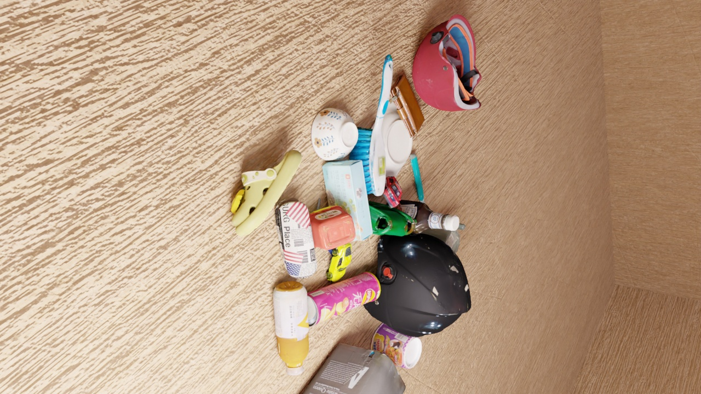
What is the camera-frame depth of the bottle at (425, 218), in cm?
122.1
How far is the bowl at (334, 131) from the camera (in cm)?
106.7
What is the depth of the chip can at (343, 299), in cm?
111.9
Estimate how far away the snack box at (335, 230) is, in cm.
103.4
